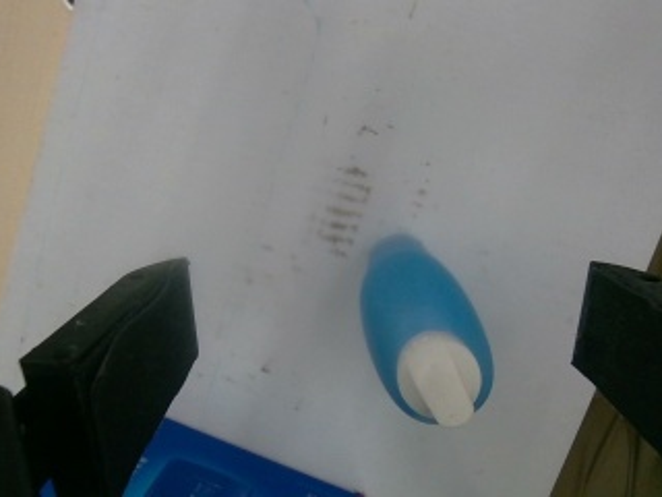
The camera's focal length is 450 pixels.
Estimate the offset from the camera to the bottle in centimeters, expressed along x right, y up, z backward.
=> (3.6, -3.4, -19.2)
